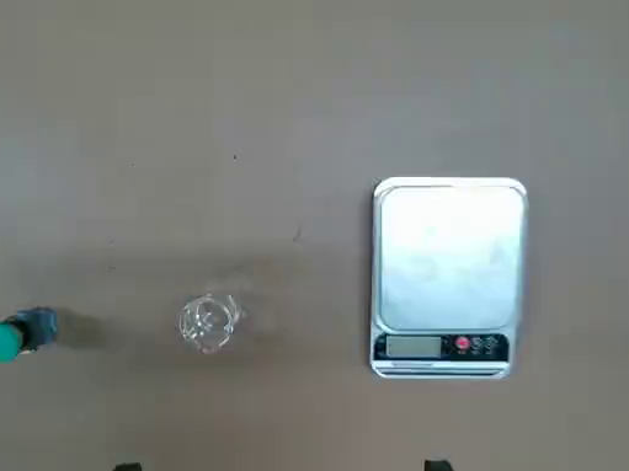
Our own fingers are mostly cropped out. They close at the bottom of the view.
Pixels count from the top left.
Work out how far left or right the button at <9, 336> is from the claw.
A) 27 cm right
B) 27 cm left

B

How far ahead of the fingertips, in the direction they point, is the button at <9, 336>?
A) 228 cm
B) 27 cm
C) 56 cm
D) 112 cm

B

